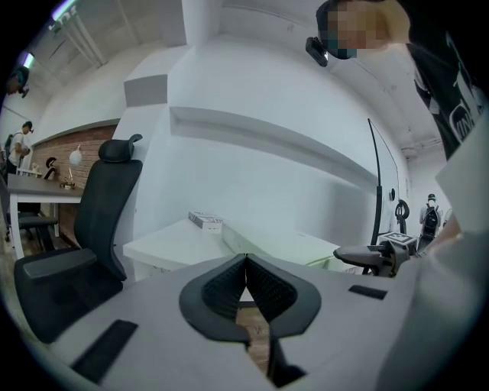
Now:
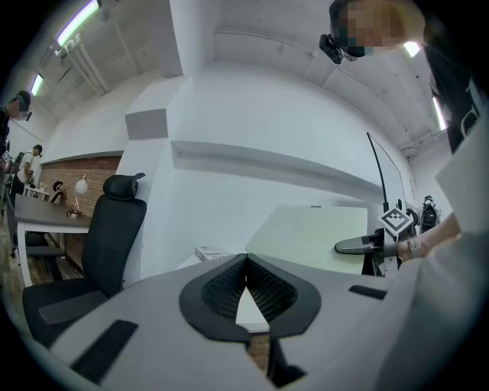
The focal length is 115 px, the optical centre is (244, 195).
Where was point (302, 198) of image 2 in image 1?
[299, 174]
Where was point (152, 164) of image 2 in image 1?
[149, 129]
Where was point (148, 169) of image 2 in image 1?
[145, 133]
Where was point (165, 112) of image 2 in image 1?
[166, 78]
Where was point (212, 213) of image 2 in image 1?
[207, 181]
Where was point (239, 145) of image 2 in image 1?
[240, 114]
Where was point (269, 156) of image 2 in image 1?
[269, 128]
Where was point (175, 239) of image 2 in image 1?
[169, 206]
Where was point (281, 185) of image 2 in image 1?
[279, 159]
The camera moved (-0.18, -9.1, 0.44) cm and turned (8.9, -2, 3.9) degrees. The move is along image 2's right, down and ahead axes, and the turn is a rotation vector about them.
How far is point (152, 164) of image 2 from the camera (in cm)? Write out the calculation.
In image 1: (149, 129)
Lens distortion: too large to triangulate
Depth ≈ 64.0 cm
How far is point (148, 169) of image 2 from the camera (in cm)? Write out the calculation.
In image 1: (145, 133)
Lens distortion: too large to triangulate
Depth ≈ 62.9 cm
